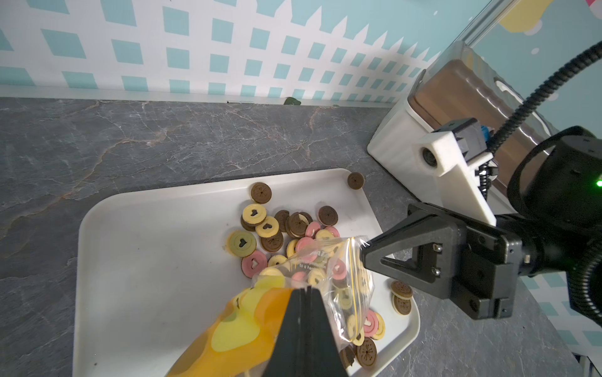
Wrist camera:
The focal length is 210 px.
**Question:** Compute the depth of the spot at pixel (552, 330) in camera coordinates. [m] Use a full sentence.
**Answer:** From the lens, the spot at pixel (552, 330) is about 0.470 m away.

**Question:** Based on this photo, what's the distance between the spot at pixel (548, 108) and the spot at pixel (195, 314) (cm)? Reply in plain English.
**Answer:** Straight-line distance, the spot at pixel (548, 108) to the spot at pixel (195, 314): 75.8 cm.

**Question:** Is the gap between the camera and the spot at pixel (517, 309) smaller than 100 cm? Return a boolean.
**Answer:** true

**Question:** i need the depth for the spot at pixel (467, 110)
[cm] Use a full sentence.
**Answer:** From where the picture was taken, the spot at pixel (467, 110) is about 33.5 cm away.

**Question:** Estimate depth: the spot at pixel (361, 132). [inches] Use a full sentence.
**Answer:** The spot at pixel (361, 132) sits 20.1 in from the camera.

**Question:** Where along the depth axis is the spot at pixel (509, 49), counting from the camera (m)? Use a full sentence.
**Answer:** Looking through the camera, the spot at pixel (509, 49) is about 0.506 m away.

